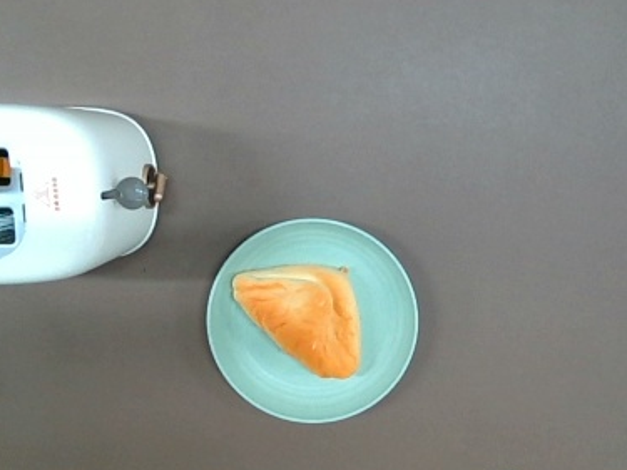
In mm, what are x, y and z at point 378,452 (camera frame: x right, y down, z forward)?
(66, 220, 643)

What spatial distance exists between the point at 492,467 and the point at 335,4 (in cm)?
47.8

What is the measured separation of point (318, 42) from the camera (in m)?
0.594

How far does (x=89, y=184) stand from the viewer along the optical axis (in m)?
0.462

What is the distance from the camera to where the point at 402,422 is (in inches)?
25.11

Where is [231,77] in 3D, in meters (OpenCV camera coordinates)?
(-0.075, -0.145, 0.601)

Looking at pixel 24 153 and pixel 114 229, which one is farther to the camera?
pixel 114 229

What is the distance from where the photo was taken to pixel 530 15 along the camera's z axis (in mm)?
583

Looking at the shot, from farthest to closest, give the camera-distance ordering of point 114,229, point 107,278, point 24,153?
point 107,278
point 114,229
point 24,153

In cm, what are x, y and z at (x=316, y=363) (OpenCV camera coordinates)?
(0.4, 11.9, 59.4)

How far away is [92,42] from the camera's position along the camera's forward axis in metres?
0.601

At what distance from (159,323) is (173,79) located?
233mm

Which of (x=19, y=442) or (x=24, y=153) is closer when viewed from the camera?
(x=24, y=153)

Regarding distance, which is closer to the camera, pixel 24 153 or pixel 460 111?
pixel 24 153

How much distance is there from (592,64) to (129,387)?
0.542 metres

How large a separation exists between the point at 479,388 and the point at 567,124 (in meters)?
0.269

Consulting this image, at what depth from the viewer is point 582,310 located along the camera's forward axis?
61.6 cm

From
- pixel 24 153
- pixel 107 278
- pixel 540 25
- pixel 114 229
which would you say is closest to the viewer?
pixel 24 153

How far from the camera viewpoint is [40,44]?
0.603 m

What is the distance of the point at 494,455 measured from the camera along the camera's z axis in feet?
2.097

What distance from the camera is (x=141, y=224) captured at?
0.565 m

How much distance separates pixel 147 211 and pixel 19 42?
201 millimetres

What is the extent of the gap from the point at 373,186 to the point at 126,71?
25.2 centimetres
